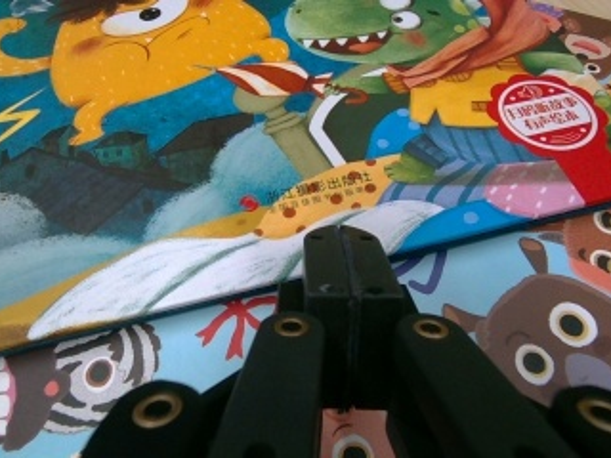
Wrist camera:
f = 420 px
- Check the photo: how much farther is the spot at (394, 54) than the spot at (58, 384)?
- Around 4.8 centimeters.
- The spot at (6, 344) from the spot at (167, 107), distance?
- Around 8.2 centimeters.
- What's the camera's distance to the spot at (96, 119)?
- Around 13.2 centimeters.
- Which of the two, the spot at (459, 386) or the spot at (167, 107), is further from the camera?
- The spot at (167, 107).
